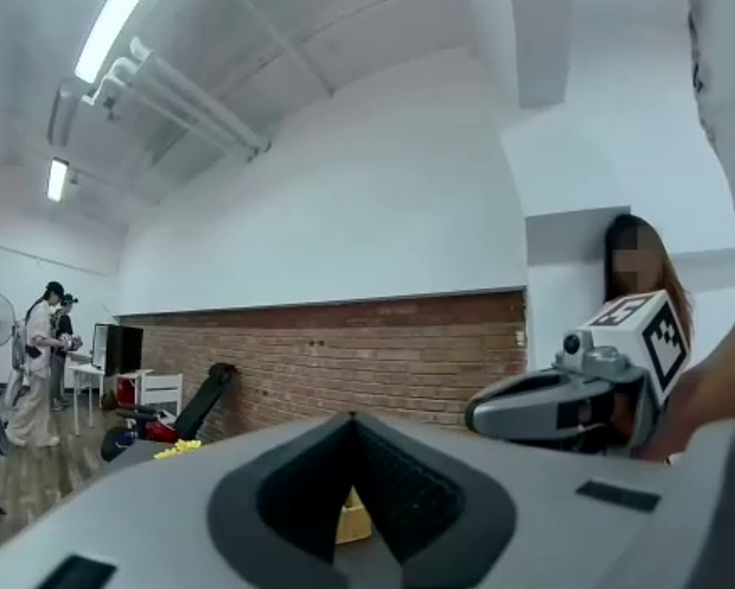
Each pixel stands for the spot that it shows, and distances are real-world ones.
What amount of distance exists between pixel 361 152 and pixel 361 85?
2.294 ft

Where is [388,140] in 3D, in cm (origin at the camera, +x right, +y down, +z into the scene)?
(13.5, -90.2, 136.1)

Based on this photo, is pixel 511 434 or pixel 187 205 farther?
pixel 187 205

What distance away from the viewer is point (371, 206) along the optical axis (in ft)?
4.361

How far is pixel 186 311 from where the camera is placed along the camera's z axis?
2001 millimetres

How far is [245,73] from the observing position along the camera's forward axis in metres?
1.470

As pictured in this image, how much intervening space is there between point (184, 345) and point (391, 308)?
214.1 cm

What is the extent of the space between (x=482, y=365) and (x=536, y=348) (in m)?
0.294

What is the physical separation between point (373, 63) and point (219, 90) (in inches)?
50.83

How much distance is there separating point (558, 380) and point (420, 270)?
984 mm

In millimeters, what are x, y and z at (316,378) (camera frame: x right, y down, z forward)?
(-301, 504, 1453)

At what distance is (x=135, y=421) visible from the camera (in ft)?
3.340

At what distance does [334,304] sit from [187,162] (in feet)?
8.643

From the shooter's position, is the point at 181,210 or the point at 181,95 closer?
the point at 181,95

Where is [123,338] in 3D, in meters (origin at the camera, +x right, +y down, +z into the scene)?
(-2.416, 0.463, 1.898)

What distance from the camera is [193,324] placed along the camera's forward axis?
6.997ft

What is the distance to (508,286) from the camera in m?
0.985

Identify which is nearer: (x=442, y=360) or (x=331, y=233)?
(x=442, y=360)

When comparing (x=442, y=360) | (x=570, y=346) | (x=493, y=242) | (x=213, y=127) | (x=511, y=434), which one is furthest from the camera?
(x=213, y=127)

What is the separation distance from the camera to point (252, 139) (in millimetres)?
1771

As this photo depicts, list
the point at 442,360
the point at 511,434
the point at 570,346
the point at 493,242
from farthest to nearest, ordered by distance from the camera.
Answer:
1. the point at 442,360
2. the point at 493,242
3. the point at 570,346
4. the point at 511,434

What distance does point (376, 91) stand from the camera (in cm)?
148.6

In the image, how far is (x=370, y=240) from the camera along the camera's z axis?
1.297 m
